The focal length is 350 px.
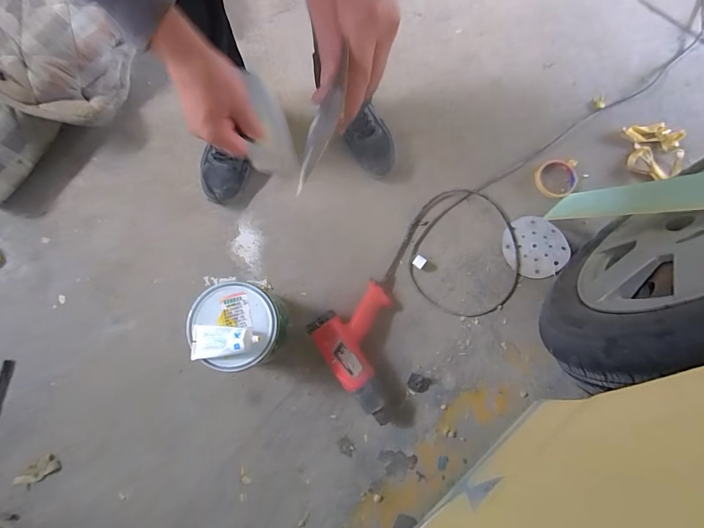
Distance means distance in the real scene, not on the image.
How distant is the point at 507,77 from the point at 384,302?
67.8 centimetres

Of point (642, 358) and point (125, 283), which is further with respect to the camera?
point (125, 283)

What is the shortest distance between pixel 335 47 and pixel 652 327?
1.485ft

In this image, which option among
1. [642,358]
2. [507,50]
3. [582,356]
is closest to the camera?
[642,358]

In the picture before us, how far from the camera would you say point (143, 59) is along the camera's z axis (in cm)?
88.1

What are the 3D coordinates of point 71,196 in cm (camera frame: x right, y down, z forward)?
(-68.2, -16.3, 85.6)

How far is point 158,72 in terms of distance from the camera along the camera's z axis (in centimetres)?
87.3

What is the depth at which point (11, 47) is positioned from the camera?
30.13 inches

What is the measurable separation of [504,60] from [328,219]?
638 mm

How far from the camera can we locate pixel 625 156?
87.6 cm

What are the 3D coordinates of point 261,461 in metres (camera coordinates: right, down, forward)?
(-0.191, 0.417, 0.742)

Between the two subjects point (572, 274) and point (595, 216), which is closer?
point (572, 274)

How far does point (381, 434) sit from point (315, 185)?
575 millimetres

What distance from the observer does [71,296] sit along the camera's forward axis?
0.796 metres

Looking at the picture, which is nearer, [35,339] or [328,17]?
[328,17]

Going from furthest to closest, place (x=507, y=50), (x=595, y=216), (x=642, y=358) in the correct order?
1. (x=507, y=50)
2. (x=595, y=216)
3. (x=642, y=358)

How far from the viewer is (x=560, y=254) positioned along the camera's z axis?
0.799 meters

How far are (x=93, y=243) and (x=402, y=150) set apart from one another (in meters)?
0.784

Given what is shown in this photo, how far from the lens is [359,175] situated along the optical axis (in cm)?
85.5

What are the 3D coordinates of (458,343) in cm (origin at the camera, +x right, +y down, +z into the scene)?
(23.9, 17.7, 78.6)

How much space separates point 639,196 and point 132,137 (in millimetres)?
1173

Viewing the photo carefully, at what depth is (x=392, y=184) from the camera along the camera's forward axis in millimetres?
850

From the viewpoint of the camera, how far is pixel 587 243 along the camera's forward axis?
0.788 meters
